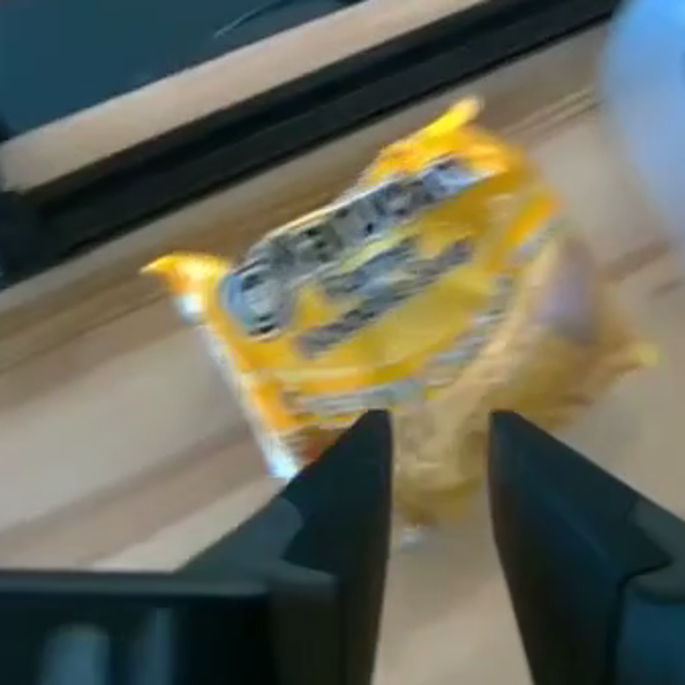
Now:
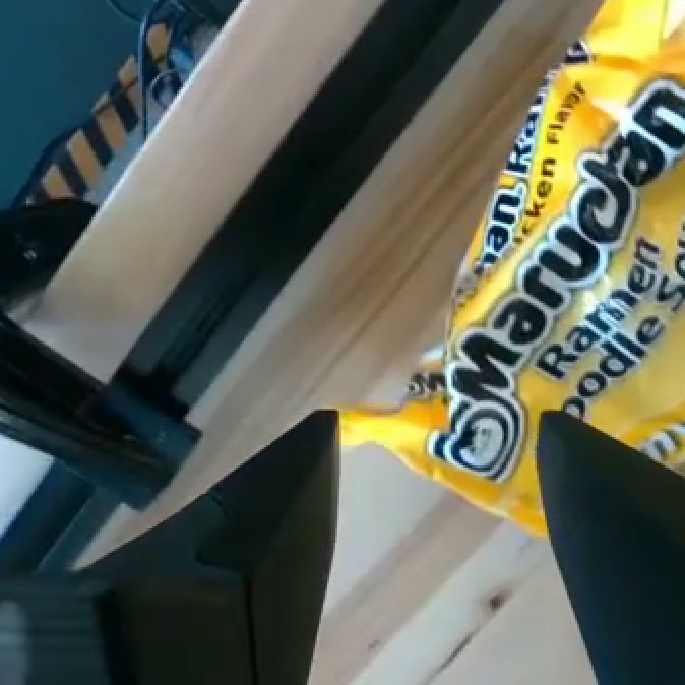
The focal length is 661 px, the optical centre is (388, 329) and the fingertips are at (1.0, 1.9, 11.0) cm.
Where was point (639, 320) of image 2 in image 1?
[398, 284]
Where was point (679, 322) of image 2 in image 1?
[422, 299]
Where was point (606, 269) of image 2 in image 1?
[390, 231]
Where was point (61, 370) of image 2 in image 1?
out of view
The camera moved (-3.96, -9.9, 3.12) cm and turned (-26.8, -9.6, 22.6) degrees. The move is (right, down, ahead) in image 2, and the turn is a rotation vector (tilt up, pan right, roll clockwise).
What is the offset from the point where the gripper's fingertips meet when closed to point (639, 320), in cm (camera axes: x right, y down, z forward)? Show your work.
Same point in image 1: (398, 284)
Lens distortion: small
Corrected for the turn = (398, 284) rotated by (26.8, 9.6, -22.6) degrees = (430, -83)
Disparity in y = -83 - 320 = -403 px
Pixels from centre = -83 - 329 = -412 px
Depth = (focal length * move down - pixels from centre * move ahead) / disparity = (661 * (-9.9) - (-412) * 3.12) / (-403) = (-6543.9 - (-1285.44)) / (-403) = -5258.46 / (-403) = 13.0 cm
Right of the camera = (x - centre x) * depth / focal length = (639 - 388) * 13.0 / 661 = 4.9 cm
Down from the camera = (y - centre y) * depth / focal length = (320 - 329) * 13.0 / 661 = -0.2 cm
Offset = (right, down, depth) - fingertips = (4.9, -0.2, 13.0) - (1.0, 1.9, 11.0) = (3.9, -2.1, 2.0) cm
If I closed now, would that point be between the fingertips? no
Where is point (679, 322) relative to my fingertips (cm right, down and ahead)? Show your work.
Same point in image 1: (422, 299)
Lens distortion: small
Corrected for the turn = (422, 299) rotated by (26.8, 9.6, -22.6) degrees = (463, -78)
Disparity in y = -78 - 322 = -400 px
Pixels from centre = -78 - 329 = -407 px
Depth = (focal length * move down - pixels from centre * move ahead) / disparity = (661 * (-9.9) - (-407) * 3.12) / (-400) = (-6543.9 - (-1269.84)) / (-400) = -5274.06 / (-400) = 13.2 cm
Right of the camera = (x - centre x) * depth / focal length = (679 - 388) * 13.2 / 661 = 5.8 cm
Down from the camera = (y - centre y) * depth / focal length = (322 - 329) * 13.2 / 661 = -0.1 cm
Offset = (right, down, depth) - fingertips = (5.8, -0.1, 13.2) - (1.0, 1.9, 11.0) = (4.8, -2.0, 2.2) cm
If I closed now, would that point be between the fingertips? no
